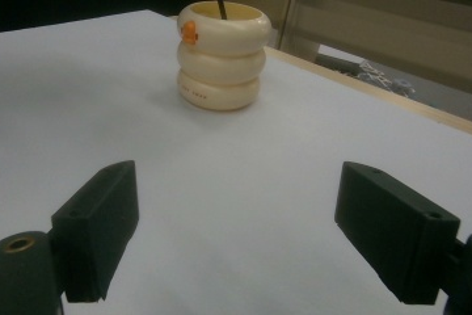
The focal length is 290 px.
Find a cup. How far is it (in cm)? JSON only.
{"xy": [219, 53], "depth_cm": 28.3}
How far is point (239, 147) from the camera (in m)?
0.284
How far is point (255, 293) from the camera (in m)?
0.176
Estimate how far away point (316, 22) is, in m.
1.315
